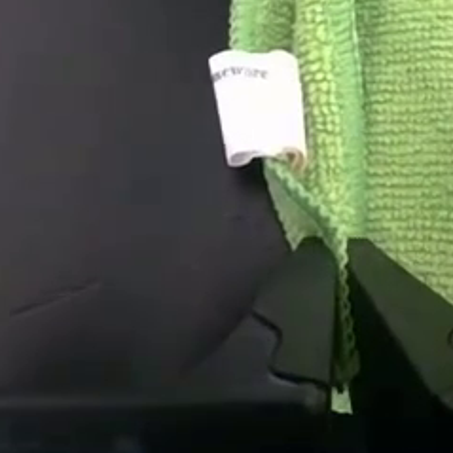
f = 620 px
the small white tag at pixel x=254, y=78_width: 0.6 in
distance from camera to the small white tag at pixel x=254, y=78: 4.6 in
